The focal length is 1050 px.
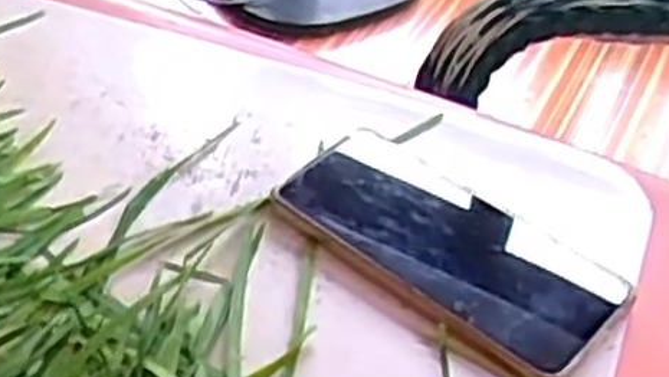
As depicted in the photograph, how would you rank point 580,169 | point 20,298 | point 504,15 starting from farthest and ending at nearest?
point 504,15
point 580,169
point 20,298

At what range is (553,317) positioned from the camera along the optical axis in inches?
19.28

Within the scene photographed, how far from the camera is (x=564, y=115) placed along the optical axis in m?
1.978

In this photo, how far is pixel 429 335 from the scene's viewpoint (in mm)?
485

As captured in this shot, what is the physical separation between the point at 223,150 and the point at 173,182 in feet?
0.119

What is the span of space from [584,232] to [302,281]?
14.7 centimetres

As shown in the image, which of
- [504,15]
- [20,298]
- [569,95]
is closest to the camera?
[20,298]

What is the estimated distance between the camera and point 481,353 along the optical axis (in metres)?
0.476

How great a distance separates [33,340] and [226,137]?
6.81 inches

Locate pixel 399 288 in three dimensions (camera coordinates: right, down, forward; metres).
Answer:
(0.030, 0.047, 0.499)

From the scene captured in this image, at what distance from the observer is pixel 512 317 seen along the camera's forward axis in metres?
0.484

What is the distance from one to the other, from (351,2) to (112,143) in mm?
1736

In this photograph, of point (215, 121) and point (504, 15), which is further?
point (504, 15)

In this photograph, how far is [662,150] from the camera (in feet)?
6.165

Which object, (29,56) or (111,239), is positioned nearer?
(111,239)

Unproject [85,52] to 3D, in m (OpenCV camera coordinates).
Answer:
(-0.151, -0.083, 0.630)

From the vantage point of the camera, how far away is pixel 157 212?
1.744 feet

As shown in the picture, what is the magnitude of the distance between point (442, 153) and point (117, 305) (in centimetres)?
19.9

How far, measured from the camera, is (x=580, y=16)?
0.883 metres

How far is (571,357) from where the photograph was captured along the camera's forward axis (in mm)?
469

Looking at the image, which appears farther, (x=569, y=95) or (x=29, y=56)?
(x=569, y=95)

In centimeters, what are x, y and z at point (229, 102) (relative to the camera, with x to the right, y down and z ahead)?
(-6.0, -4.9, 60.0)

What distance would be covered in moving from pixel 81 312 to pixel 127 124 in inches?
5.76
